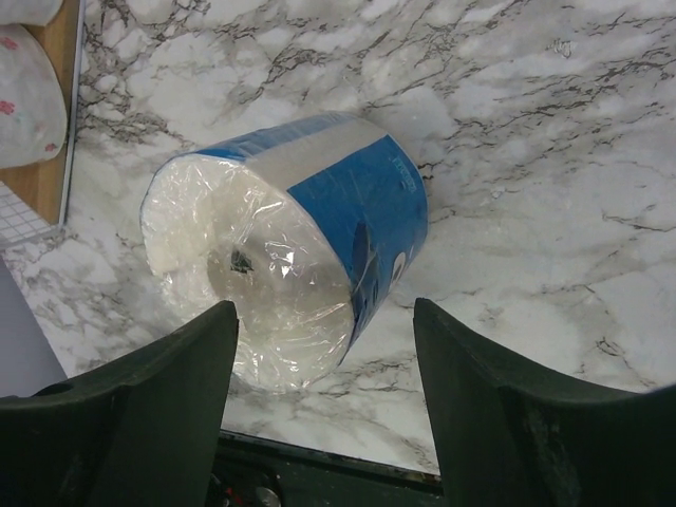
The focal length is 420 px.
Tell me how wide the blue-printed paper towel roll at [294, 221] is. [inches] Digits only.
Answer:
3.6
What's the z-distance of the blue-printed paper towel roll at [294, 221] from the camera? [inches] Digits only.
Answer:
5.6
